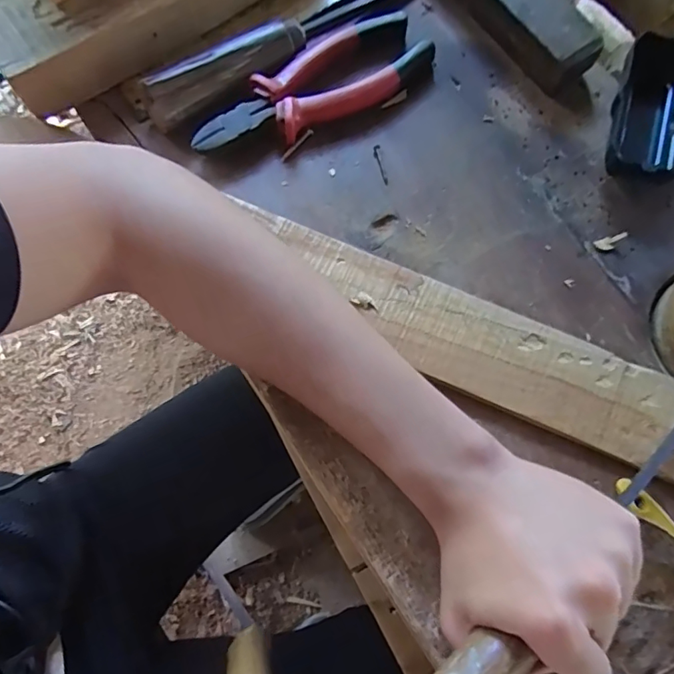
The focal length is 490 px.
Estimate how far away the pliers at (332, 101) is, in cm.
35.3
